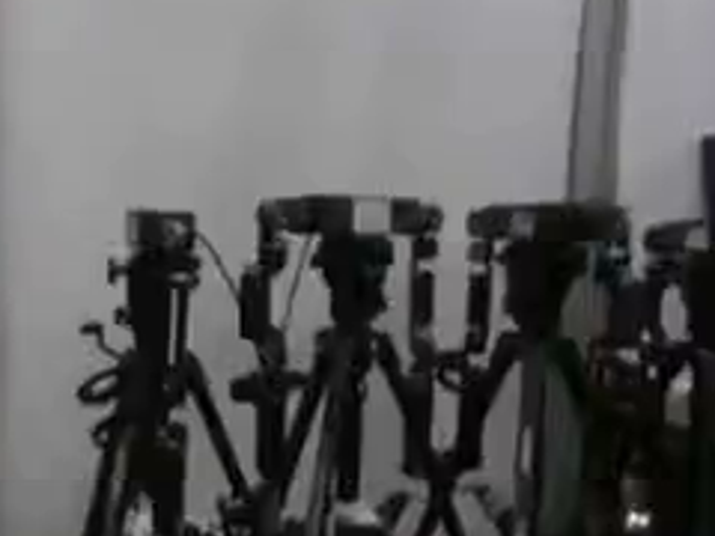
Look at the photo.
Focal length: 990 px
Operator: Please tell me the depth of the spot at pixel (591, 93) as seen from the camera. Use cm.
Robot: Approx. 192.1 centimeters.
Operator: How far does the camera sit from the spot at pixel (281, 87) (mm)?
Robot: Approx. 1728 millimeters.
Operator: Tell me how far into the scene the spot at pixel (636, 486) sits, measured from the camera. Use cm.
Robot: Approx. 130.7 centimeters.
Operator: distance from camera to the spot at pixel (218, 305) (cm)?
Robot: Approx. 165.0 centimeters.
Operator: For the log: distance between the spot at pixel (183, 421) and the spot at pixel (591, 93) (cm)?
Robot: Approx. 110.6 centimeters.
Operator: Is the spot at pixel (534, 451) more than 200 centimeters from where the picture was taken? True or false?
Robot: False.
